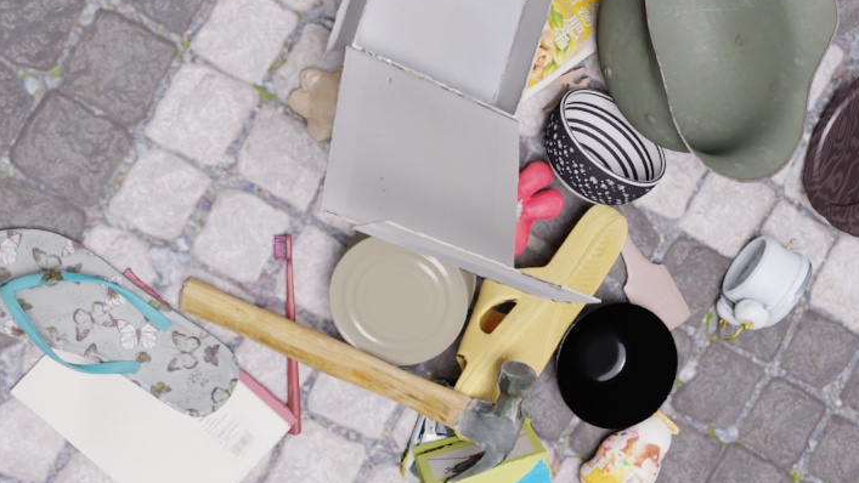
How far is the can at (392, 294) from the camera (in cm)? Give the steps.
Opposite edges: (329, 280), (463, 327)
Actual span ≈ 12.9 cm
Span in pixels = sqrt((463 - 329)^2 + (327 - 280)^2) = 142 px
Focal length ≈ 1110 px
Depth = focal length * actual span / span in pixels = 1110 * 12.9 / 142 = 100.8 cm
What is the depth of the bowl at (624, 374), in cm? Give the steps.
Opposite edges: (614, 302), (614, 431)
Actual span ≈ 12.7 cm
Span in pixels = 431 - 302 = 129 px
Depth = focal length * actual span / span in pixels = 1110 * 12.7 / 129 = 109.3 cm
